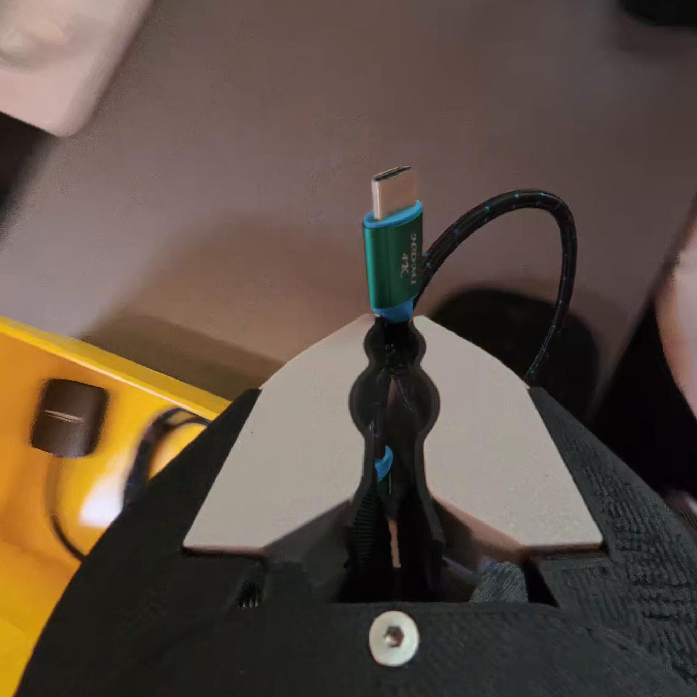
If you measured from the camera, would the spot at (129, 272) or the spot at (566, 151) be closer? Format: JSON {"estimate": "spot at (566, 151)"}
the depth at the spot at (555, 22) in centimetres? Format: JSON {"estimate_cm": 30.9}
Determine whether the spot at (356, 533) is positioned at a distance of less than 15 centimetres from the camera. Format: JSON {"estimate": true}
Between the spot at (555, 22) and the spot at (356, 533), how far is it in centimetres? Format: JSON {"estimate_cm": 40.6}
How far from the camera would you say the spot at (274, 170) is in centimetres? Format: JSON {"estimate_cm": 37.3}
